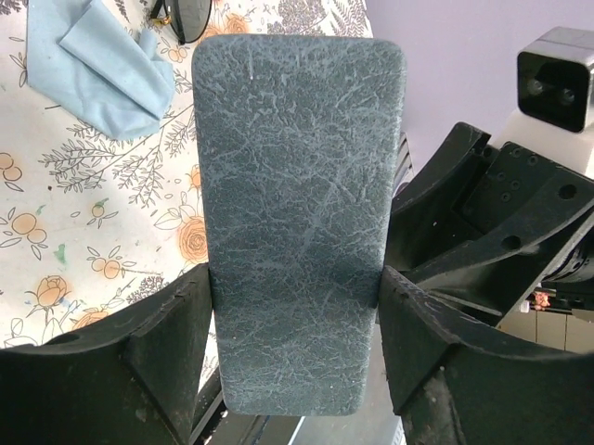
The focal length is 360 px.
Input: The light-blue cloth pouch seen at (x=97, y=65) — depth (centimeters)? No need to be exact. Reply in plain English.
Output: Close to 24 centimeters.
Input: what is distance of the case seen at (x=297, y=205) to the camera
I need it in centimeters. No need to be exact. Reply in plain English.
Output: It's about 12 centimeters away.
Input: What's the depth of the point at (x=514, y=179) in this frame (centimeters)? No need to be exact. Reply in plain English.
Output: Somewhere near 20 centimeters.
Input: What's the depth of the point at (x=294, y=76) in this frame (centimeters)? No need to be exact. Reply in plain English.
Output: Estimated at 11 centimeters.
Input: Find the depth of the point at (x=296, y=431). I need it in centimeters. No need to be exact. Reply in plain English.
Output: Roughly 43 centimeters.
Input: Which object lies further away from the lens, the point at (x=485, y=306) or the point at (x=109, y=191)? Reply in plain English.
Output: It would be the point at (x=109, y=191).
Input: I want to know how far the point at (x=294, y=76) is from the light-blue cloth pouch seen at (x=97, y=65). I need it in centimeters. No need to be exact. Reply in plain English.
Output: roughly 20 centimeters
